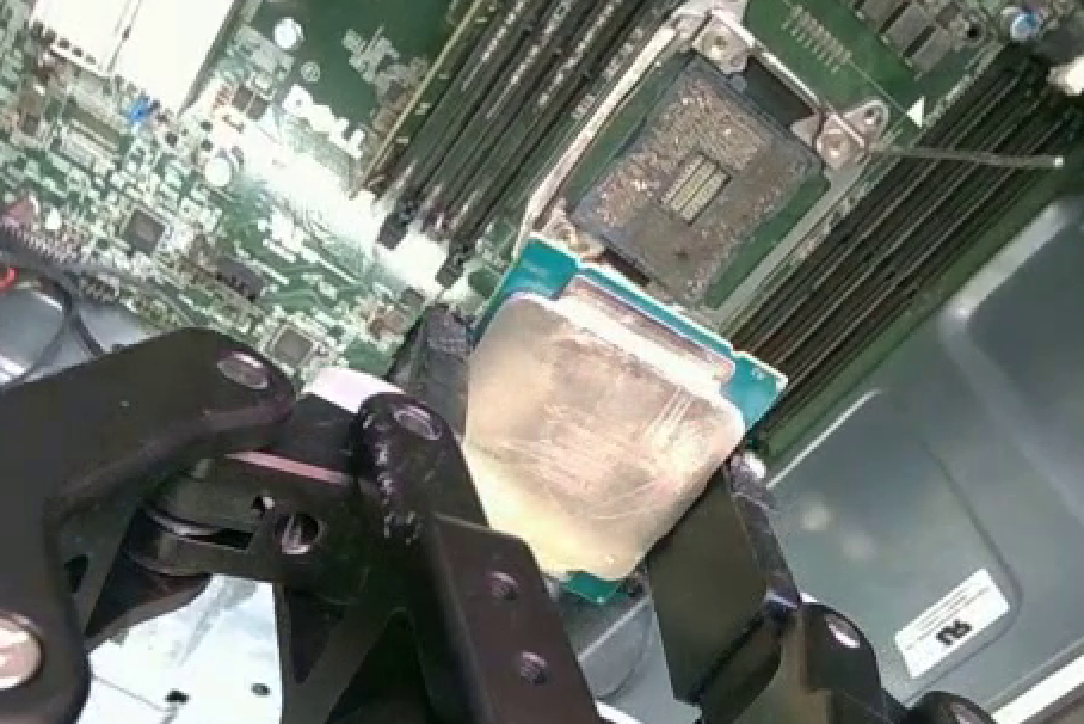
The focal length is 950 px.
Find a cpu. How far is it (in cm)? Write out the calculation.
Pixel: (600, 431)
Endpoints: (471, 357), (698, 494)
Span in pixels = √((698 − 471)² + (494 − 357)²) = 265 px
Physical span ≈ 4.2 cm
Distance = focal length × physical span ÷ span in pixels = 950 × 4.2 ÷ 265 = 15.1 cm
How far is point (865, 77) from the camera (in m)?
0.269
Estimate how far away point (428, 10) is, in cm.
26.1
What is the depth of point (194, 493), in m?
0.099
